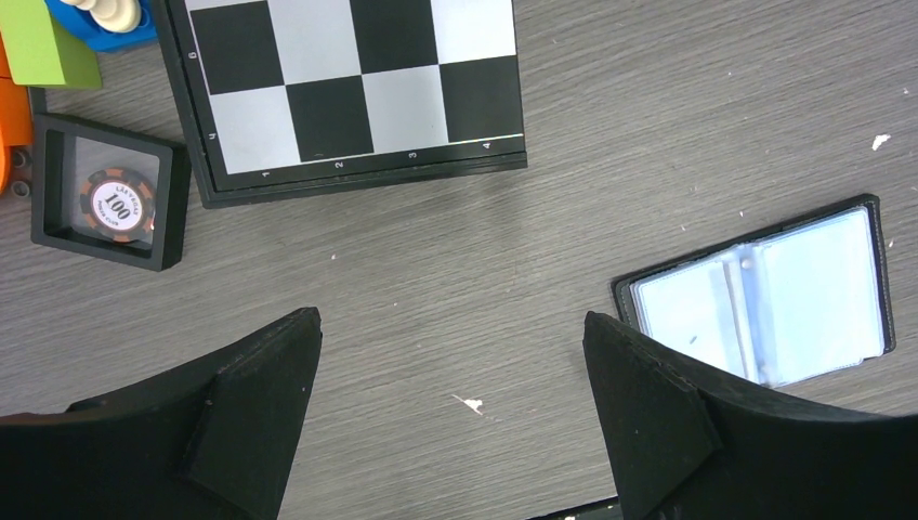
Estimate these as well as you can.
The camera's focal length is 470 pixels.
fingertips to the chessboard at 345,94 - 12.5 cm
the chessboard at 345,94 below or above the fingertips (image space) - above
